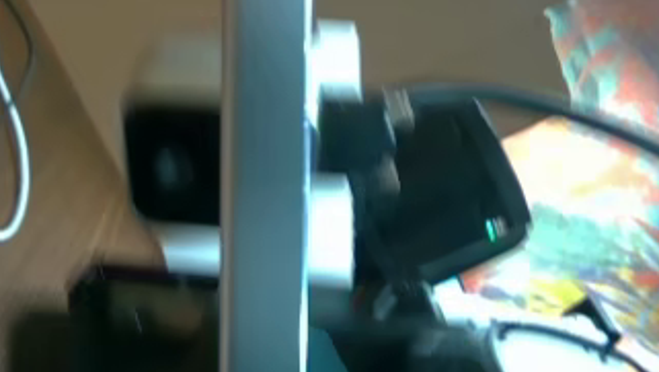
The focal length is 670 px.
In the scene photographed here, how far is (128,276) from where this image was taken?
6.97 inches

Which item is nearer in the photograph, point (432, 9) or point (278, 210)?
point (278, 210)

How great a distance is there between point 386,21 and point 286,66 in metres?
0.876

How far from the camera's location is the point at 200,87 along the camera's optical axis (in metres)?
0.145

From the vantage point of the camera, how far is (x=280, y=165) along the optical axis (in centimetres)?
6.5

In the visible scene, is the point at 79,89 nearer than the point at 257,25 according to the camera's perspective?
No

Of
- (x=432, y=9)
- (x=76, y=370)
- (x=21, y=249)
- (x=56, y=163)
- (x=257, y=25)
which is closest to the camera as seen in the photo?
(x=257, y=25)

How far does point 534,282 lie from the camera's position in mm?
3063

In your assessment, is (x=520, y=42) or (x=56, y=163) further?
(x=520, y=42)

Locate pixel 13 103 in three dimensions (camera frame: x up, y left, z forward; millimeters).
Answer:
(92, 358, 716)

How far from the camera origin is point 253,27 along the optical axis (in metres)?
0.063

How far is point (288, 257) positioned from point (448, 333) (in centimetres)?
9.7

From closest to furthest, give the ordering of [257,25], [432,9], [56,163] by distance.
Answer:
[257,25]
[56,163]
[432,9]

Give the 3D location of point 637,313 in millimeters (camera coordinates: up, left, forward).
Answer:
(-559, -1363, 3160)

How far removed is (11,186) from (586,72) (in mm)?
2478

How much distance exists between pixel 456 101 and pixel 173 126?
12.8 centimetres

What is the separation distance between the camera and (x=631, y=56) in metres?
2.679

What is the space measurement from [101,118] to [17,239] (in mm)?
350

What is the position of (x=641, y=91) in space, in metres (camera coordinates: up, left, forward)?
(0.384, -1.237, 2.745)

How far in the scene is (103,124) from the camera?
0.954 m

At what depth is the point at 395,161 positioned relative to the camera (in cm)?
23.8

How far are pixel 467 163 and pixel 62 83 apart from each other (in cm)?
78.0

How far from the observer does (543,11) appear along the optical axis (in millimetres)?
932
